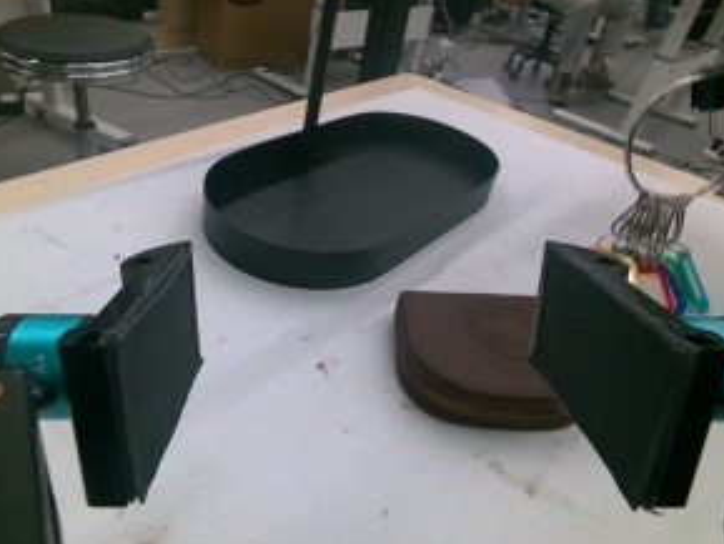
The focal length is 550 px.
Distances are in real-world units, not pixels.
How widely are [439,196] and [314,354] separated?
23.4 centimetres

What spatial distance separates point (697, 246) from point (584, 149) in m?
0.207

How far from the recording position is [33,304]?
29.5 centimetres

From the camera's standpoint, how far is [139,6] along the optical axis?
240.6 cm

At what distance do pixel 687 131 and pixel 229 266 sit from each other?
315.0 centimetres

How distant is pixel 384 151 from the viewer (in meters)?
0.542

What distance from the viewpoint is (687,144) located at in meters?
2.754

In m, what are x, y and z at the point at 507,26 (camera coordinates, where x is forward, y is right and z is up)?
(3.738, 0.968, 1.654)

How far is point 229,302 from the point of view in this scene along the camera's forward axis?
1.073ft

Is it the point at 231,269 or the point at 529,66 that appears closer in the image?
the point at 231,269

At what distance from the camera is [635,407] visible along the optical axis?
3.23 inches

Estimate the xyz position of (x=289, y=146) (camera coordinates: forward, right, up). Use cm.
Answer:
(46.9, -6.4, 10.9)

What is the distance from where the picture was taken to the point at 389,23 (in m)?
1.488

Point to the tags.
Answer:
(667, 274)

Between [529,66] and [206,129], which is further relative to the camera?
[529,66]

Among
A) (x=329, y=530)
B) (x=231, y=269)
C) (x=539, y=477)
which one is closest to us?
(x=329, y=530)

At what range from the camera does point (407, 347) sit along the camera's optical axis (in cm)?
29.3

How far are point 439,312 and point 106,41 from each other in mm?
1056
